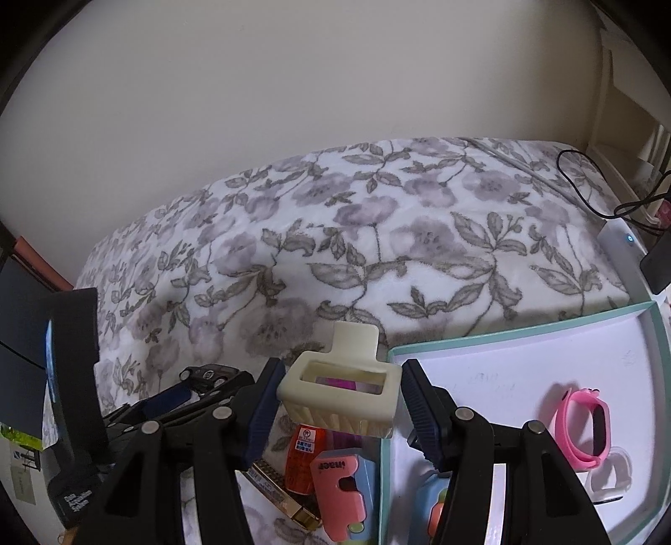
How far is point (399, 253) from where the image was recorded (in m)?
0.230

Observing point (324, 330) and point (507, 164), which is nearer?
point (324, 330)

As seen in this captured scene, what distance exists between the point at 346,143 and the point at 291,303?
0.914ft

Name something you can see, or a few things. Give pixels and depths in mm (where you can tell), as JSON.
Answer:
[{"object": "reddish strip", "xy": [37, 263]}, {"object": "tray", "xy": [502, 335], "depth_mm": 148}, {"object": "pink band", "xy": [582, 428]}, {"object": "black cable", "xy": [581, 195]}, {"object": "cream clip", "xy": [339, 399], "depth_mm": 101}, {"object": "plain cream wall", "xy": [293, 92], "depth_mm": 287}]

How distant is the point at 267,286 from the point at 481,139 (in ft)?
1.205

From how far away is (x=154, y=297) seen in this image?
0.298 metres

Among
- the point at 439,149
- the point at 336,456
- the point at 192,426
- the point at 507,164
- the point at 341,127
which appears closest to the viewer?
the point at 192,426

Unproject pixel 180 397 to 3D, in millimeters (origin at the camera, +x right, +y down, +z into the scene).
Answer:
(-144, 92, 187)

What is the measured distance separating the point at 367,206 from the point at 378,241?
0.054 metres

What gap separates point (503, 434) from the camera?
2.57 inches

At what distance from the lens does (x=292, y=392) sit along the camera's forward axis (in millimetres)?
105

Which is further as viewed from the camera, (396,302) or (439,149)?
(439,149)

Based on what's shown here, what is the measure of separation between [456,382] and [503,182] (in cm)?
24.3

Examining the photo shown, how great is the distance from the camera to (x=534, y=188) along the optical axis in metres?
0.229

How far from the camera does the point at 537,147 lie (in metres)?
0.267

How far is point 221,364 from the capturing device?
221 mm

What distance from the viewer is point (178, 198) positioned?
0.435 m

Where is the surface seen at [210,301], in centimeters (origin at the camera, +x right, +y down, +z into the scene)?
(-14.3, 0.7, 26.1)
